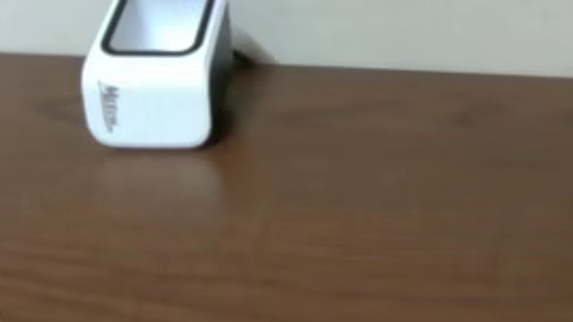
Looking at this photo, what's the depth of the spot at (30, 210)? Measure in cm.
~45.3 centimetres
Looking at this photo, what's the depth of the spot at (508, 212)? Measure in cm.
~40.3 centimetres
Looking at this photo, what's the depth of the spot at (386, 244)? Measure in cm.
~38.8 centimetres
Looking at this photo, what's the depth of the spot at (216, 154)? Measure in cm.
~49.4 centimetres
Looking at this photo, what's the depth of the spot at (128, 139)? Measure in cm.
~50.1 centimetres
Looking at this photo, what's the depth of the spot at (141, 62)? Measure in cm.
~47.9 centimetres
